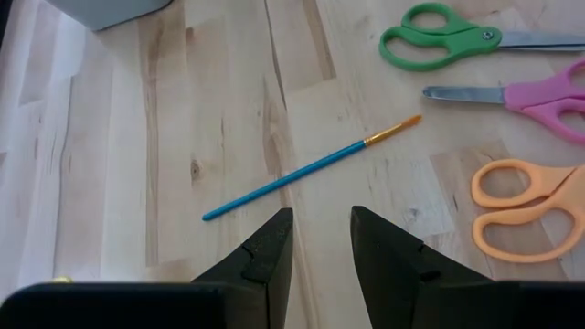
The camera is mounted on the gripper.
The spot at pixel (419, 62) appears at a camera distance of 21 cm.
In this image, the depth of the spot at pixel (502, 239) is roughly 17 cm.
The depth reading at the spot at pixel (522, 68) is 19 cm.
